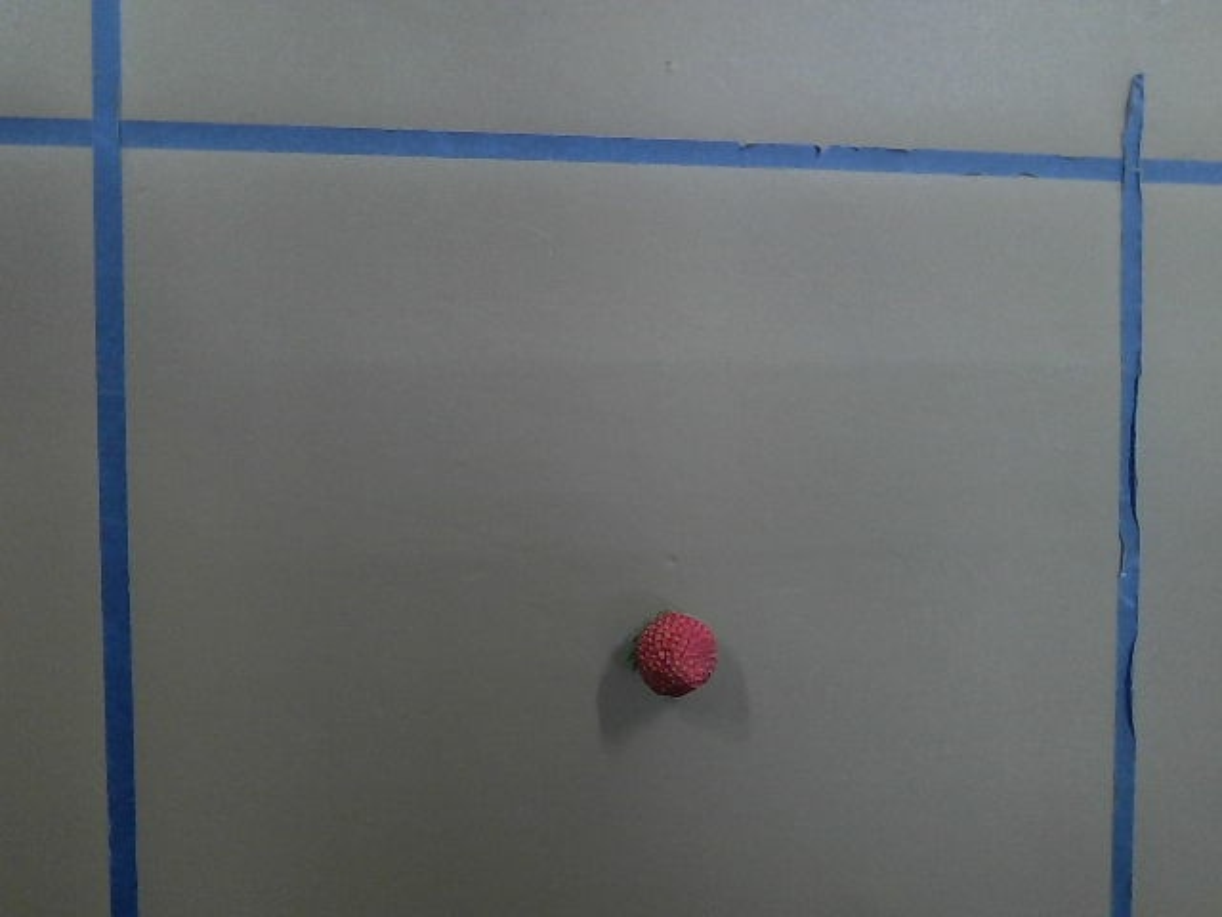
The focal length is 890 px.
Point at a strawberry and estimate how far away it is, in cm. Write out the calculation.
Pixel: (676, 644)
Endpoints: (646, 683), (704, 625)
Size in pixels = √((704 − 646)² + (683 − 625)²) = 82 px
True size ≈ 3.0 cm
Distance = focal length × true size / size in pixels = 890 × 3.0 / 82 = 32.6 cm
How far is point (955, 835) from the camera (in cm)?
36.5
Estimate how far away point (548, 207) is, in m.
0.34
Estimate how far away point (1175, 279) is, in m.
0.37
